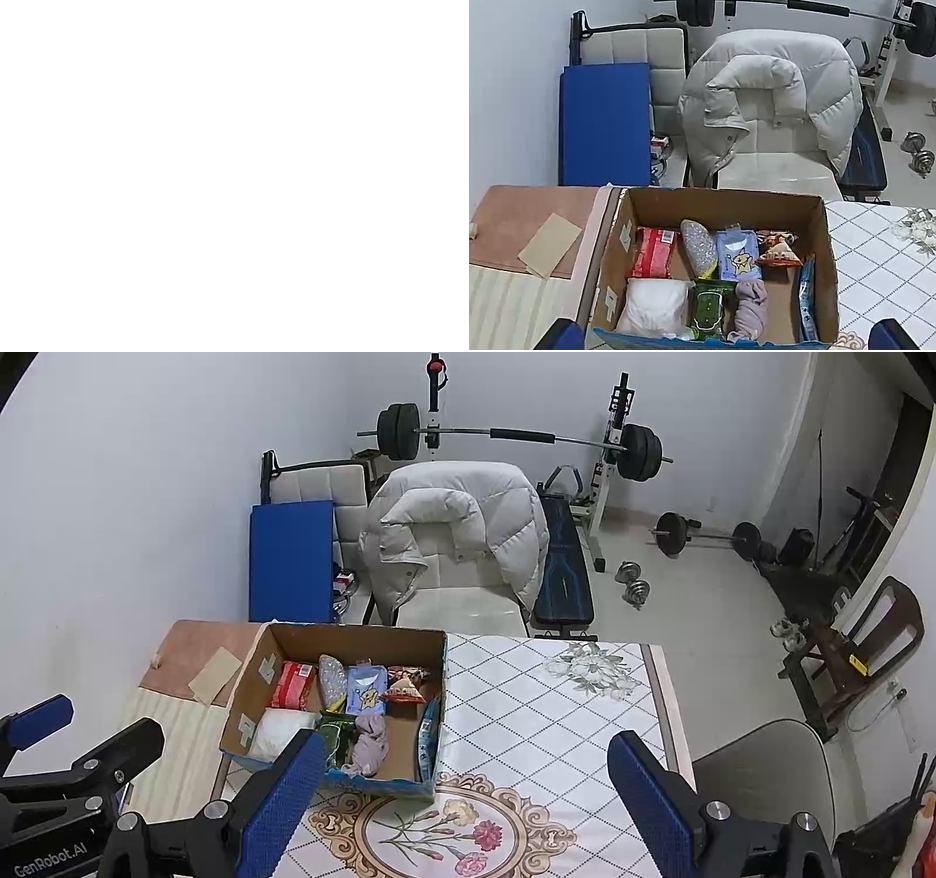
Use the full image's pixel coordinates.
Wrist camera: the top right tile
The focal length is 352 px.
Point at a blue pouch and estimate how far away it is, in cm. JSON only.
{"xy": [737, 255], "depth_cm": 58.7}
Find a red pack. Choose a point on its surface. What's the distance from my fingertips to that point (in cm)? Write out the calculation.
Where the fingertips would meet: at (722, 308), depth ~ 13.1 cm
Red pack: at (653, 252), depth ~ 57.9 cm
Forward = object depth - fingertip depth = 57.9 - 13.1 = 44.8 cm
Right of the fingertips ~ -11.7 cm
Down from the fingertips ~ 2.5 cm
Straight-line distance = sqrt(forward**2 + right**2 + down**2) = sqrt(44.8**2 + (-11.7)**2 + 2.5**2) = 46.4 cm
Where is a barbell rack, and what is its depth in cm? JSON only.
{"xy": [814, 8], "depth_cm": 156.4}
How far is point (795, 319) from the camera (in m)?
0.546
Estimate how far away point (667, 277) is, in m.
0.570
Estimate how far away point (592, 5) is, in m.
1.072
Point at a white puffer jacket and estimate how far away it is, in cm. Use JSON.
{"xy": [829, 96], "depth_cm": 101.5}
